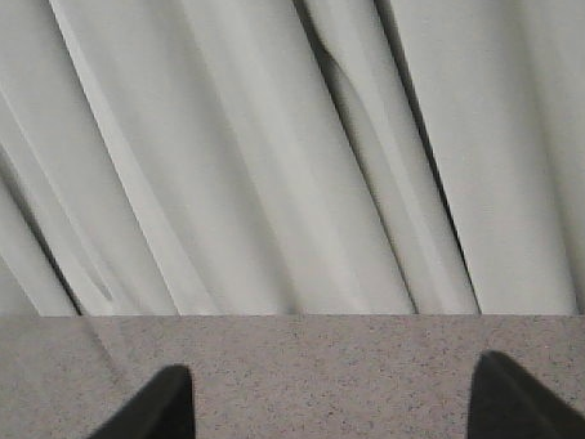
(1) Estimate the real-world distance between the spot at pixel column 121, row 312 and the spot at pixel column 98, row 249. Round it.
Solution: It comes to 5 in.
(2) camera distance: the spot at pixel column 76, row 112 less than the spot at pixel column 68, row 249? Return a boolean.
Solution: True
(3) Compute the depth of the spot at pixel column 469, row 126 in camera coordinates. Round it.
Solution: 22 in.
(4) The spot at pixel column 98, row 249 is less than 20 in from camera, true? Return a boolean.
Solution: False
